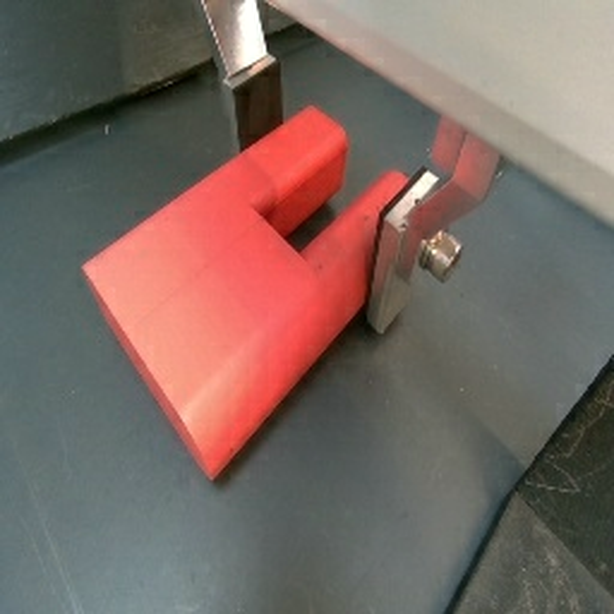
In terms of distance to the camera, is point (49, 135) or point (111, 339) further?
point (49, 135)

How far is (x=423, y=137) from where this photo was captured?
202mm

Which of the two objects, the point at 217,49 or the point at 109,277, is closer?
the point at 109,277

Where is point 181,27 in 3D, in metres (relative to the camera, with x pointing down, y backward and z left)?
(-0.111, -0.196, 0.063)

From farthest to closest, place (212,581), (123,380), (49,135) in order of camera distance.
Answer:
(49,135) > (123,380) > (212,581)

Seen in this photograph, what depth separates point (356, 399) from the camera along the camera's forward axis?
12.4cm

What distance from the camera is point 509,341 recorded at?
0.140 metres

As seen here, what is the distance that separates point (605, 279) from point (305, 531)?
153 millimetres

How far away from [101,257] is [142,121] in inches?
3.87

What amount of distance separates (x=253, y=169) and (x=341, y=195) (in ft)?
0.154

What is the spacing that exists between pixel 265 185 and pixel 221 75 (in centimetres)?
3.6

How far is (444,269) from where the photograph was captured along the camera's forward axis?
11.6 centimetres

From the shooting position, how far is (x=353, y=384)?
4.97 inches

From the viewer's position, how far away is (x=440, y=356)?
13.5 centimetres

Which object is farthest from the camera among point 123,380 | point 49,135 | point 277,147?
point 49,135

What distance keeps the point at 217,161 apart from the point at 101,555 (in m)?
0.129

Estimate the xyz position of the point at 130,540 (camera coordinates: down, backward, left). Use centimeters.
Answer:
(4.7, -9.9, 4.5)

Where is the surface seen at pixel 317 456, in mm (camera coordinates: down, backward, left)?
(34, -114, -5)

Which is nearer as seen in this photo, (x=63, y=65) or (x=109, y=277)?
(x=109, y=277)

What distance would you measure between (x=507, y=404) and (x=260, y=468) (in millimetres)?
85

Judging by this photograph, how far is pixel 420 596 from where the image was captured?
9.8 cm

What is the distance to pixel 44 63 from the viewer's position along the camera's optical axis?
6.53 inches

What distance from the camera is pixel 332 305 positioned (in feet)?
0.388
